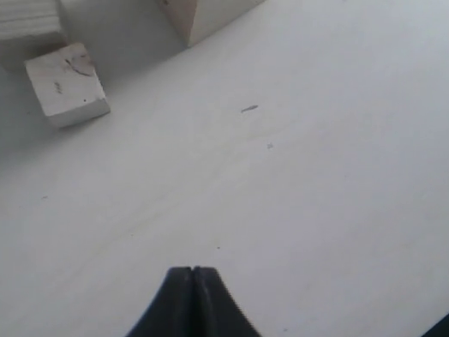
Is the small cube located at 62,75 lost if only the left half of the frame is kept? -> no
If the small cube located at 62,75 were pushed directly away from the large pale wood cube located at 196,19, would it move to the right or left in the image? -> left
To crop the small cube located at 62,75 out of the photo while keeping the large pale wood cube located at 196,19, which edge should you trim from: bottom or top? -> bottom
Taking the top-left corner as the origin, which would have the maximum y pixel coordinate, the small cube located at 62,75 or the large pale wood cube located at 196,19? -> the small cube
